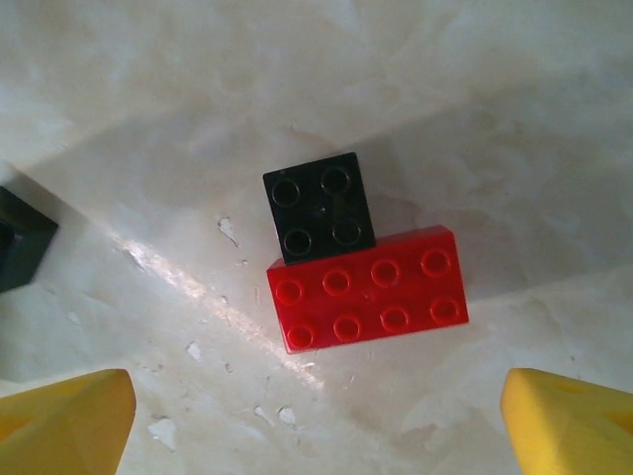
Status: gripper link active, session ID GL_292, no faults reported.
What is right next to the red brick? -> A black brick with four studs is right next to the red brick.
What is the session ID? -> GL_292
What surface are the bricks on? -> A pale, marbled, stone-like surface
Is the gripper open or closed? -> Open
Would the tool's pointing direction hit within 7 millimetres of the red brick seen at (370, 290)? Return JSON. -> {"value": false}
